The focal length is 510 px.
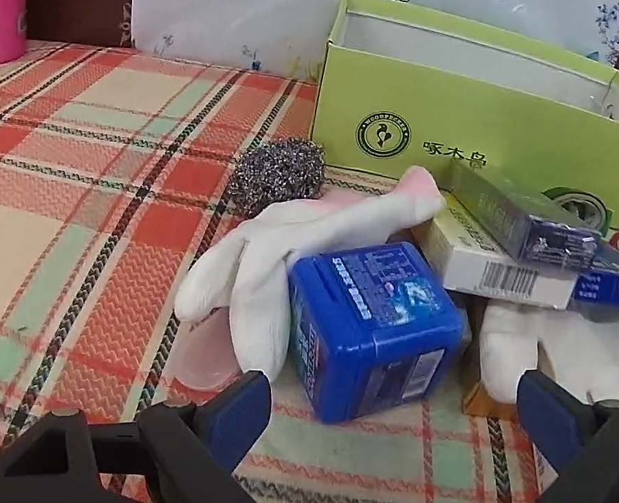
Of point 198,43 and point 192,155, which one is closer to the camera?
point 192,155

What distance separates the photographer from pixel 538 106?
0.301 metres

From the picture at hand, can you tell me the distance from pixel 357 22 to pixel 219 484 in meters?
0.434

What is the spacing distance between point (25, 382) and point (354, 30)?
38.5 cm

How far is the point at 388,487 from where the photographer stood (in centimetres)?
18.8

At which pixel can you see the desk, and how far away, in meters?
(57,229), 0.268 meters

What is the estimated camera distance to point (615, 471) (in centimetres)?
6.5

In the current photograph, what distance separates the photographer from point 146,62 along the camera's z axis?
0.448 m

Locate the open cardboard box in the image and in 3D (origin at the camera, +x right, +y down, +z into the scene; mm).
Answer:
(490,126), at (119, -84, 317)

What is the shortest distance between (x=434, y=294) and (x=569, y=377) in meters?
0.079

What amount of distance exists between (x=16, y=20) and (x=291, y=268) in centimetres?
44.1

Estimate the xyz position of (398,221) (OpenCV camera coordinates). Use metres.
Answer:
(0.041, -0.014, 0.233)

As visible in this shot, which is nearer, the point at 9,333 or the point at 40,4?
the point at 9,333

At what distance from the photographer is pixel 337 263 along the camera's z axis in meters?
0.208

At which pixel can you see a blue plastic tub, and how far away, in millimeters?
[377, 332], 183 millimeters

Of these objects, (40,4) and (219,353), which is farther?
(40,4)

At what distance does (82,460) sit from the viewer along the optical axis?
77mm

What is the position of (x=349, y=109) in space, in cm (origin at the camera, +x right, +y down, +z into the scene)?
(2.5, -9.2, 32.3)

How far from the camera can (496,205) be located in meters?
0.240

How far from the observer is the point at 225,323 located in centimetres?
24.2
